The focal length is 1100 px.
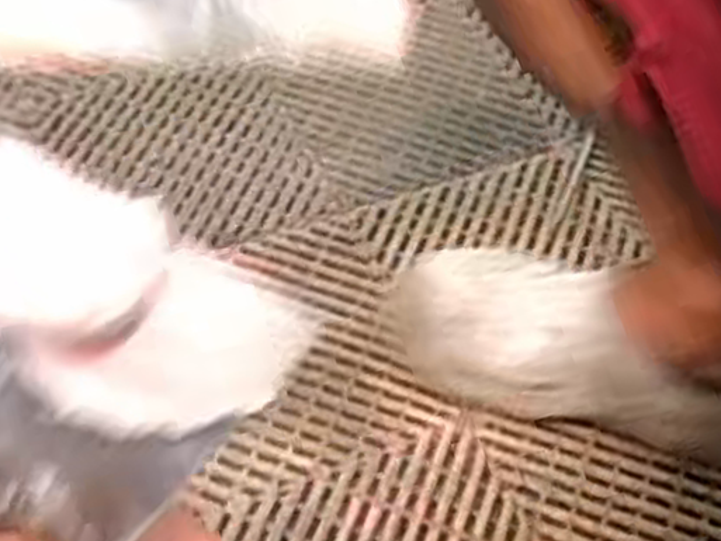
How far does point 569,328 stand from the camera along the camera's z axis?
2.299ft

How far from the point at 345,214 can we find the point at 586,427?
0.251m

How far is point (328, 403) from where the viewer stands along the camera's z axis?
2.486 ft

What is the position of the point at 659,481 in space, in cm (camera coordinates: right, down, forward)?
(19.7, 13.9, 74.3)

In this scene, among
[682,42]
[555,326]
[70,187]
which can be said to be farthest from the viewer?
[555,326]

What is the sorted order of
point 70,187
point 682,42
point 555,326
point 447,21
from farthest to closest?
1. point 447,21
2. point 555,326
3. point 682,42
4. point 70,187

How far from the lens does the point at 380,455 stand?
737mm

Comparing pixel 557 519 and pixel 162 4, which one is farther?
pixel 557 519

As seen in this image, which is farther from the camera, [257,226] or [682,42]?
[257,226]

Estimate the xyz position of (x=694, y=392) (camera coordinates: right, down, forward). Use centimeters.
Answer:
(20.7, 7.5, 69.3)

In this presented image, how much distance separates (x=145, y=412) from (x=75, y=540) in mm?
39

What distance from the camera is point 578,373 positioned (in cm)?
70.2

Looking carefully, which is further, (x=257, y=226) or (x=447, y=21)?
(x=447, y=21)

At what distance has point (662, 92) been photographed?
19.25 inches

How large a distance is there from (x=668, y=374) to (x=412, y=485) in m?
0.177

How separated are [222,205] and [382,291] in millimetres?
143

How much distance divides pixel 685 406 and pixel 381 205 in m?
0.294

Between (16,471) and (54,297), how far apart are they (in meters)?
0.051

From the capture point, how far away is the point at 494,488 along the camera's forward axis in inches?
28.71

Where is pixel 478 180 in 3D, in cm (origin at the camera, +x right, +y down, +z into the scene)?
(9.6, -7.4, 90.2)

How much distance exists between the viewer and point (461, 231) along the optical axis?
87.0cm

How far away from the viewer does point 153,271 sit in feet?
0.708

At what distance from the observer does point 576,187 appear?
89.5 centimetres
